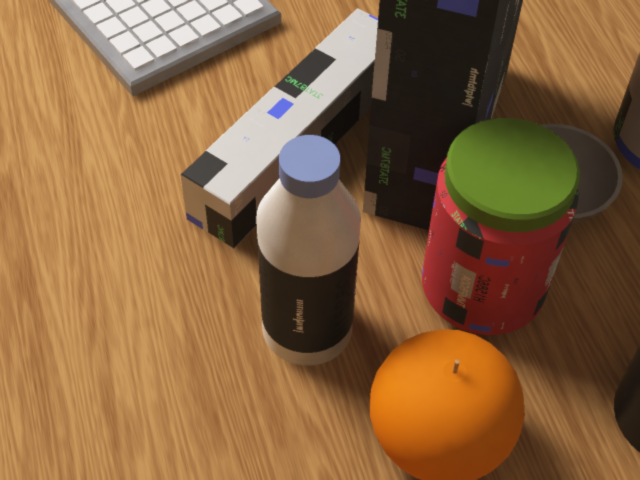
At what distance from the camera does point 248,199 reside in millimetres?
660

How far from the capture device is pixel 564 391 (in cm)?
62.3

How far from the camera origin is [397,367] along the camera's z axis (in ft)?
1.822

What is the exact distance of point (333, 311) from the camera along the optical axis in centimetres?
58.9

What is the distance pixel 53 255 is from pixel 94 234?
29 mm

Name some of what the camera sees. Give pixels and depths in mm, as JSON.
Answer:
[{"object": "box", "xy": [277, 118], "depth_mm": 683}, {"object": "bottle", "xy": [308, 254], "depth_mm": 541}]

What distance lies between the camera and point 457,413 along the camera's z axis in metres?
0.534

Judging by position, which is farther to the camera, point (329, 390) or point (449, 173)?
point (329, 390)

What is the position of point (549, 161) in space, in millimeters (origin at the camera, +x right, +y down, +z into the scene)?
(124, -42, 572)

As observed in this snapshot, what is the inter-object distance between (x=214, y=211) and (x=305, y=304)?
0.376 feet

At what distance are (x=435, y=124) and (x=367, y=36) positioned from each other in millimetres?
143

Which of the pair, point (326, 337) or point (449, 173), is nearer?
point (449, 173)

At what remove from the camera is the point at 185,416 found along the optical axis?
61.0 centimetres

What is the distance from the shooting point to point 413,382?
54.4 cm

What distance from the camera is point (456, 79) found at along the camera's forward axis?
578mm

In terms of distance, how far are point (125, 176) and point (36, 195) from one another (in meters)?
0.059

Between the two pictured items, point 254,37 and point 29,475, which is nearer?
point 29,475

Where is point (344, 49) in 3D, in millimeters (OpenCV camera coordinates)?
(17, -129, 721)
